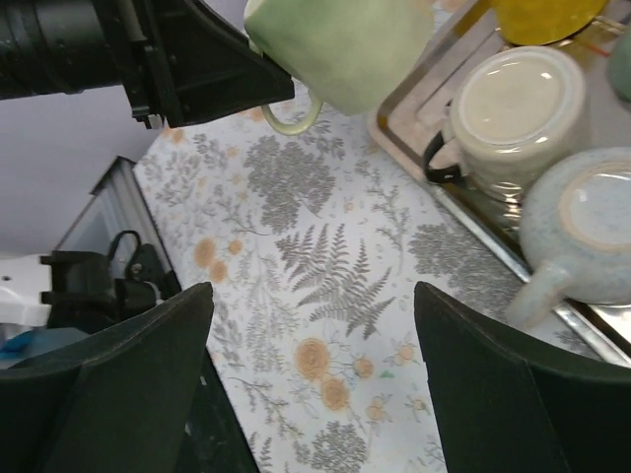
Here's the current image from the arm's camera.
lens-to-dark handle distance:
343 millimetres
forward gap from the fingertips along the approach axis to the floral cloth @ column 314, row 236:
193 millimetres
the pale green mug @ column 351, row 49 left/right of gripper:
right
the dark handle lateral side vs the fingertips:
right
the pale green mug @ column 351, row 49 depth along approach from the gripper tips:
137 millimetres
